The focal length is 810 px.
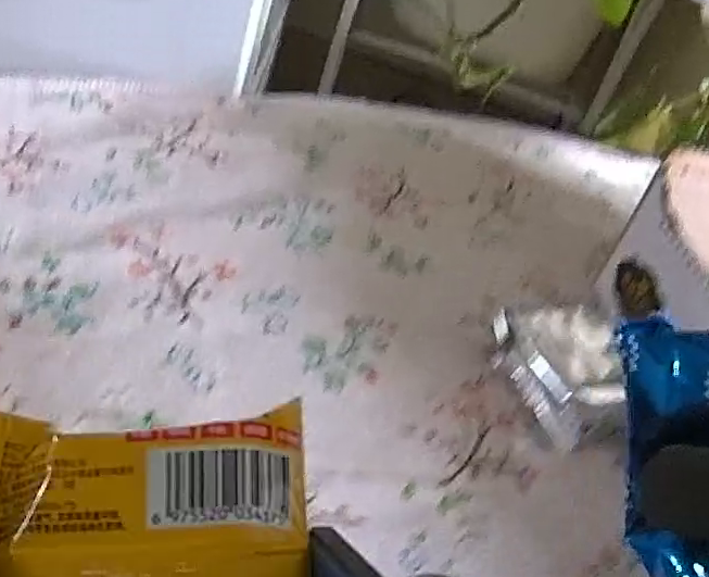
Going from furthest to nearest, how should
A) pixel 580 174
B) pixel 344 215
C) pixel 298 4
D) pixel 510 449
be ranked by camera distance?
1. pixel 298 4
2. pixel 580 174
3. pixel 344 215
4. pixel 510 449

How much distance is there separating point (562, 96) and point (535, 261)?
37.2cm

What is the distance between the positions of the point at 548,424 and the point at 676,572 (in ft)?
0.578

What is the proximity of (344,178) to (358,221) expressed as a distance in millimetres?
36

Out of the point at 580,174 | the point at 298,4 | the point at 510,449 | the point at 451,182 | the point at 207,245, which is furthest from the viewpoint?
the point at 298,4

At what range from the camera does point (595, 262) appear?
1.474 ft

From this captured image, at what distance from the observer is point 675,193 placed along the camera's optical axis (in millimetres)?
374

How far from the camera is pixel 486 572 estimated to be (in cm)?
26.8

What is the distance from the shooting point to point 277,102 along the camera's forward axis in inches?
18.52

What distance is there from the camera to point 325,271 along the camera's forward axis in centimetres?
36.2

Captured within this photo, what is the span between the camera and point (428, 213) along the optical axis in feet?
1.402

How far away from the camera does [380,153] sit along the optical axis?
46.0cm

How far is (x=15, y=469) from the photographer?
130 mm

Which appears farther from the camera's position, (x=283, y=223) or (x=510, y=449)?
(x=283, y=223)

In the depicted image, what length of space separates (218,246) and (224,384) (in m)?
0.081

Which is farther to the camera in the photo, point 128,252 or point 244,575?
point 128,252

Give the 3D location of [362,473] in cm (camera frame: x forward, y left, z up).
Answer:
(28.0, -0.4, -6.4)

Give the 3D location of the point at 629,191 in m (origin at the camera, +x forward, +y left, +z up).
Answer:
(0.541, -0.194, 0.068)

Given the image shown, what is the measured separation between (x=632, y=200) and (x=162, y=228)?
1.101ft

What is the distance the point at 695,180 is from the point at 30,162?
1.062 ft

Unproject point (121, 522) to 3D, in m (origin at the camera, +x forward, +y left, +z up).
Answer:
(0.129, 0.039, -0.040)

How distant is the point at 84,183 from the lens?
358 millimetres

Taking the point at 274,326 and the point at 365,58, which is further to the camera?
the point at 365,58
